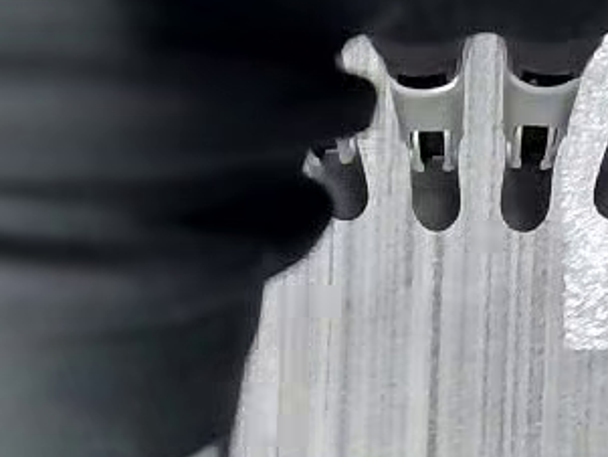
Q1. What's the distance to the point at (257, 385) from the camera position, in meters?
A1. 0.706 m

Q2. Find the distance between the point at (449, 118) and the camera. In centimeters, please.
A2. 13.8 cm

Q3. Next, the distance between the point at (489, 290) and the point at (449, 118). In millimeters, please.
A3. 467 mm

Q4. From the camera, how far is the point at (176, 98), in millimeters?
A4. 54 mm

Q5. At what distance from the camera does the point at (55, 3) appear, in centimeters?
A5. 4.9 cm

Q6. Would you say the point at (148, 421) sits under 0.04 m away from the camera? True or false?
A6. False

